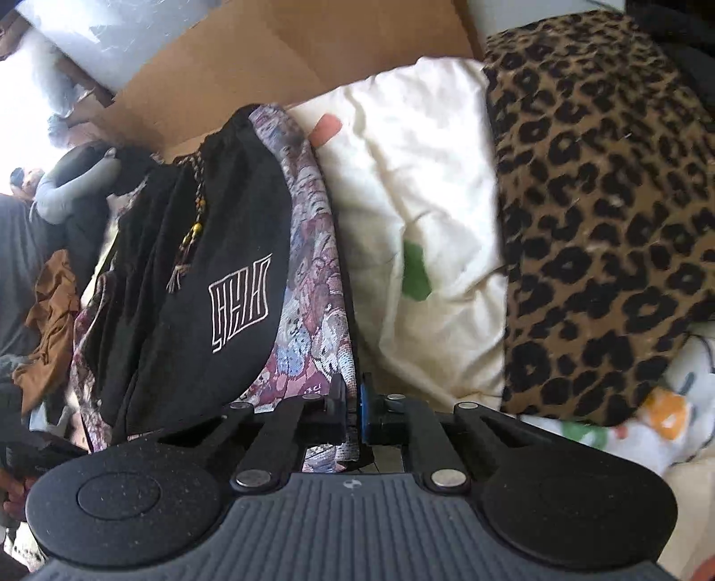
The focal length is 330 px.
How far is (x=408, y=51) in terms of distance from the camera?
32.4cm

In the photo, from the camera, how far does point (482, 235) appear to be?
229mm

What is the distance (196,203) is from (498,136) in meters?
0.395

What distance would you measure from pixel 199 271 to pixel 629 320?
39.5cm

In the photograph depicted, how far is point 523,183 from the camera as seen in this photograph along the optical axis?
16.7 cm

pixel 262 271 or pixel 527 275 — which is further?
pixel 262 271

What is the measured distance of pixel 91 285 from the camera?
540mm

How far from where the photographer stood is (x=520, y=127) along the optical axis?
178mm

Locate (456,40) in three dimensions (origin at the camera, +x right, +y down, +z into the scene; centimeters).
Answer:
(12.0, -30.9, 28.6)

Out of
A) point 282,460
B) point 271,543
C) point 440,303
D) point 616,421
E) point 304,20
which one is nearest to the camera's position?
point 271,543

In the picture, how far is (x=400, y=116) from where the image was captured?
31.1 cm

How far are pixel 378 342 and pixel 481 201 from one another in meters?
0.134

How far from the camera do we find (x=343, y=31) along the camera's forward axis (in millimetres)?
310

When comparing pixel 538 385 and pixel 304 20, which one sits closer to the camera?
pixel 538 385

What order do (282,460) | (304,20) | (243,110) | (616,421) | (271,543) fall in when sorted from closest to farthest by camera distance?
(271,543)
(282,460)
(616,421)
(304,20)
(243,110)

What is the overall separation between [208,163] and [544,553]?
0.535m

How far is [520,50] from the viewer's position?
184 mm

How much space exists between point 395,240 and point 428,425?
0.654ft

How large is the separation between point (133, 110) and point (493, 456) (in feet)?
2.876

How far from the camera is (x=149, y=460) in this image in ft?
0.175

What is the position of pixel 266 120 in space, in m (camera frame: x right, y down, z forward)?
(-0.113, -0.235, 0.369)

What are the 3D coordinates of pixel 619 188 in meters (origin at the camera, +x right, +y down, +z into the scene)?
(0.152, -0.066, 0.136)

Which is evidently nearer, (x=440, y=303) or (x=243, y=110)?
(x=440, y=303)
